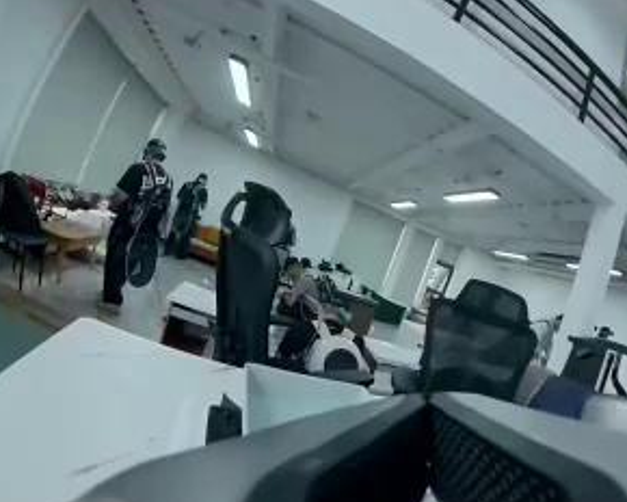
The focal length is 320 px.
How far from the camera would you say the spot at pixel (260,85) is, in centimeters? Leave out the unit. 368.9
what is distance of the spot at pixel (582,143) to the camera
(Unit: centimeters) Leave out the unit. 197.2
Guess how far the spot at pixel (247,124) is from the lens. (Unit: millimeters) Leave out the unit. 5090
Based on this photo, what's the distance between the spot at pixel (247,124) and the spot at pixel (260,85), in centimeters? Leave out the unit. 145.8
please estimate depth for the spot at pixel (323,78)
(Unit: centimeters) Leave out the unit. 298.7
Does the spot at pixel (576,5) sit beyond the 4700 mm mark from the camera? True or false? False
